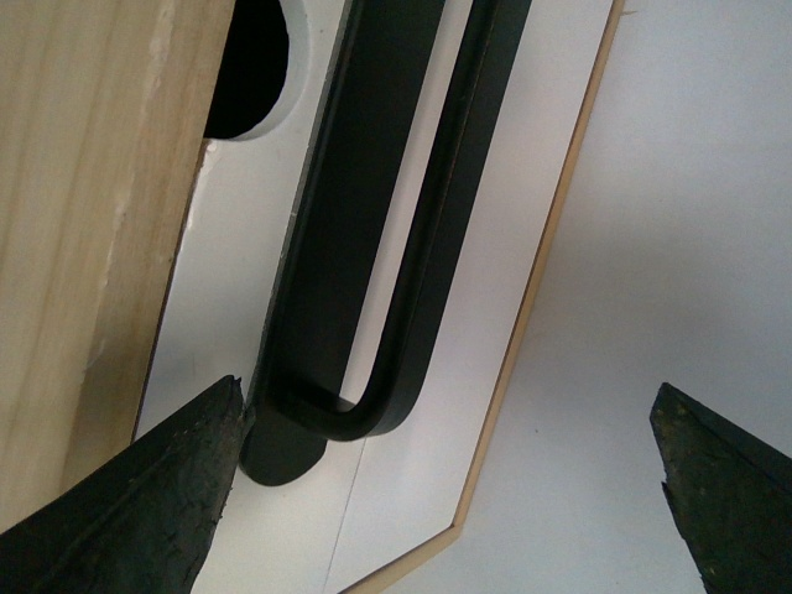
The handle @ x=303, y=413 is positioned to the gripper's left.
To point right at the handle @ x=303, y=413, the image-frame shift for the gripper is down.
